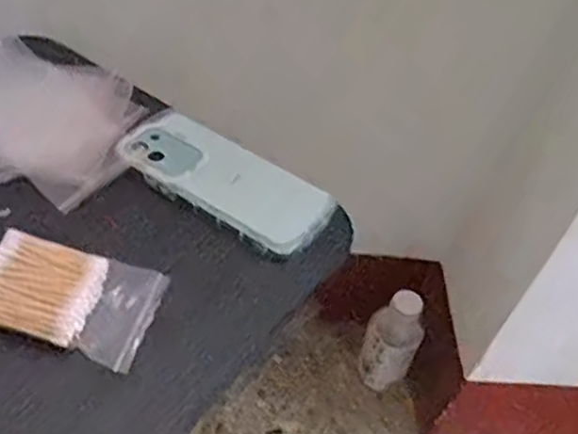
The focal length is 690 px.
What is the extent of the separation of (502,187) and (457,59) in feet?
0.483

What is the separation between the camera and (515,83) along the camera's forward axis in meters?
0.570

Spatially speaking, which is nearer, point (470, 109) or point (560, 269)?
point (470, 109)

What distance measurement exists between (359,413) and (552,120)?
0.536 metres

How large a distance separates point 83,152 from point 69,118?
0.041 metres

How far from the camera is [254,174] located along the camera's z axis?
0.524 m

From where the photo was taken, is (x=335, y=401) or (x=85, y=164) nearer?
(x=85, y=164)

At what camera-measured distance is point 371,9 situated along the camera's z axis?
608mm

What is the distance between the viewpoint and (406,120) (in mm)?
693

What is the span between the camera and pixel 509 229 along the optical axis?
0.712m

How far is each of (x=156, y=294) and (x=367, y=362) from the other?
1.835 feet

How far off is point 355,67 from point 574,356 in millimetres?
409

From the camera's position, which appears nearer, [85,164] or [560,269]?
[85,164]

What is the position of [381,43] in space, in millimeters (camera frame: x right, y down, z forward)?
(82, -155, 629)

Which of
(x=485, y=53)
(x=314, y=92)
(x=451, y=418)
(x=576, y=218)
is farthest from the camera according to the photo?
(x=451, y=418)

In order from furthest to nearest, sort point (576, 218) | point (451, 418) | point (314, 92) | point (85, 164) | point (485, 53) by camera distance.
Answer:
point (451, 418), point (314, 92), point (576, 218), point (485, 53), point (85, 164)

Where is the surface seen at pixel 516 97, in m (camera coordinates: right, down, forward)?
(0.186, -0.098, 0.579)

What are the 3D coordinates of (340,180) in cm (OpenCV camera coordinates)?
(5.9, -4.2, 79.9)

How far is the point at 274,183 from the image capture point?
522 mm

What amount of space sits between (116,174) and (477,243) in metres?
0.416

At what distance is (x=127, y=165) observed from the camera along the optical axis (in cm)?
51.3

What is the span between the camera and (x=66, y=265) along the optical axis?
0.437 metres

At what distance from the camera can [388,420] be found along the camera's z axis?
96.3 centimetres
